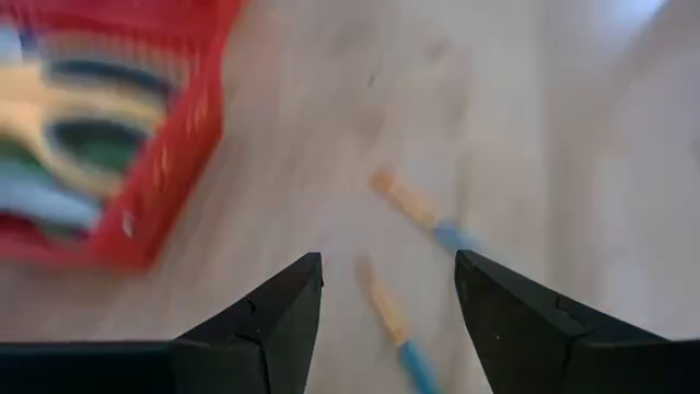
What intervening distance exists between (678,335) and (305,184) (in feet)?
0.628

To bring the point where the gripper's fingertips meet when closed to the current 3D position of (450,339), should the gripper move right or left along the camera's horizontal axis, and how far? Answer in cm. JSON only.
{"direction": "right", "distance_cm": 3.3}

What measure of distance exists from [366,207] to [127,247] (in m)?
0.109

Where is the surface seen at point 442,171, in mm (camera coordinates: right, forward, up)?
(51, 202, 17)

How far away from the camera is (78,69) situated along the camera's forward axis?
158 millimetres

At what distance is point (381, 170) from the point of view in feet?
0.656

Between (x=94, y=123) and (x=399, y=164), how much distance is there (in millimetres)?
147

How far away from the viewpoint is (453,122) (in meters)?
0.221

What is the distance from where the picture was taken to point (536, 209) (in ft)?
0.628

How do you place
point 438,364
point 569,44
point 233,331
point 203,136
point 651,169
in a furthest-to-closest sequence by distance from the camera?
point 569,44, point 651,169, point 203,136, point 438,364, point 233,331

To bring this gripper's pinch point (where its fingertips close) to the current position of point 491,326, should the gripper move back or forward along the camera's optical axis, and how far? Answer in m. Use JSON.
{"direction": "back", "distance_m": 0.027}

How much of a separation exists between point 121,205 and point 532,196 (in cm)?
19.4

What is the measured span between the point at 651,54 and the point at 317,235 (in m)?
0.291

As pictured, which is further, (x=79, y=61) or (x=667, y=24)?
(x=667, y=24)

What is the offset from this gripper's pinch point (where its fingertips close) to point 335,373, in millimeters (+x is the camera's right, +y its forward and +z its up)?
(-17, 37, -53)

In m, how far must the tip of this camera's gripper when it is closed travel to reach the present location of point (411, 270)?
0.066

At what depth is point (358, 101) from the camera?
8.93 inches

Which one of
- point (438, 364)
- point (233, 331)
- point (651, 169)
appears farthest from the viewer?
point (651, 169)

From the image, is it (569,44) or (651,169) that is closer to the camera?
(651,169)

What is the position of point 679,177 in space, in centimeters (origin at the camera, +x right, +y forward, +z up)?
(19.4, 20.8, 1.3)

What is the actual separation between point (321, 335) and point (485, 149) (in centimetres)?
14.1

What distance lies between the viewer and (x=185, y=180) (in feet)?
0.560

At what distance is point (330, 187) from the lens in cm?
19.3

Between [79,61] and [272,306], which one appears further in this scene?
[79,61]

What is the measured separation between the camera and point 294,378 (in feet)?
0.251

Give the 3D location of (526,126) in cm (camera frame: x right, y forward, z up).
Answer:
(11.0, 22.2, 4.7)

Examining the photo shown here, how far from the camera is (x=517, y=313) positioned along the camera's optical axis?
0.234 ft
